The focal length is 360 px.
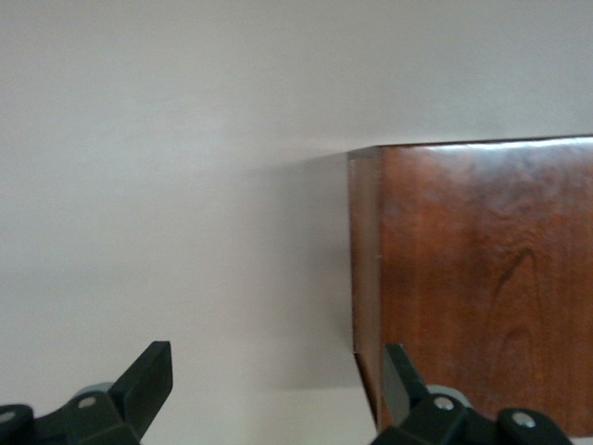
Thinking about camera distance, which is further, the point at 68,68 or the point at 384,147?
the point at 68,68

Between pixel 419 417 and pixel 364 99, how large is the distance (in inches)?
20.60

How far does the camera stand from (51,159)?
0.569 m

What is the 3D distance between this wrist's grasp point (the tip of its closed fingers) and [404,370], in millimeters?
62

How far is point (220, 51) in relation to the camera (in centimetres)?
54.4

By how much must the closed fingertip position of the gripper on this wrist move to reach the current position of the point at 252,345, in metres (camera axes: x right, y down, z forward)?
(-0.071, 0.144, 0.457)

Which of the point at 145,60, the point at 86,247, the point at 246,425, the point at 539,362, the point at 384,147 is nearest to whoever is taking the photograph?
the point at 384,147

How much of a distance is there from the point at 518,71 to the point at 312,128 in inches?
12.94

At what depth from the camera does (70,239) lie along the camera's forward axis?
1.937ft

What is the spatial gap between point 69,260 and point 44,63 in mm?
310

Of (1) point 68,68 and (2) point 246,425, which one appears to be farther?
(2) point 246,425

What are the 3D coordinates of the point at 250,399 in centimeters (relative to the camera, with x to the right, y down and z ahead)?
(-8.7, 30.8, 63.9)

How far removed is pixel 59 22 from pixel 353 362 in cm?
71.5

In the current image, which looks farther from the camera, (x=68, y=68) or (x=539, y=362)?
(x=68, y=68)

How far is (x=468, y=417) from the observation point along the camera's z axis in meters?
0.102

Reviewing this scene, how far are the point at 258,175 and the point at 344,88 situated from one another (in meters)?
0.190

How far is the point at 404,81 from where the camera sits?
21.68 inches

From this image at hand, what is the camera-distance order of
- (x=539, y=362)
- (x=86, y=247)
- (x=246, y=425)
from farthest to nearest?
(x=246, y=425) > (x=86, y=247) > (x=539, y=362)

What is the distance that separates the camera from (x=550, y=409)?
1.340ft

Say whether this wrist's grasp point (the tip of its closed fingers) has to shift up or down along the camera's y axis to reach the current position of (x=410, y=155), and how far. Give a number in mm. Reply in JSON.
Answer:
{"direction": "up", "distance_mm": 134}

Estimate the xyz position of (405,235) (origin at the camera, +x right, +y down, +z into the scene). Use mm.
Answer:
(110, 9, 373)

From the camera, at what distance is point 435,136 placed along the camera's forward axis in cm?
56.4

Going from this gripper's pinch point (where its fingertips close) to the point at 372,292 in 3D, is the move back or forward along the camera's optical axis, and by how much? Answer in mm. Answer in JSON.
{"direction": "forward", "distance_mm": 252}

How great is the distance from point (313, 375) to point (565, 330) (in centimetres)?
38.8

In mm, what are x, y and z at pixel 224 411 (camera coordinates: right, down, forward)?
(-134, 332, 642)

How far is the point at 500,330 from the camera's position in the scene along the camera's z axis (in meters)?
0.391

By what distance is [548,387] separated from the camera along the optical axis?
40.4 cm
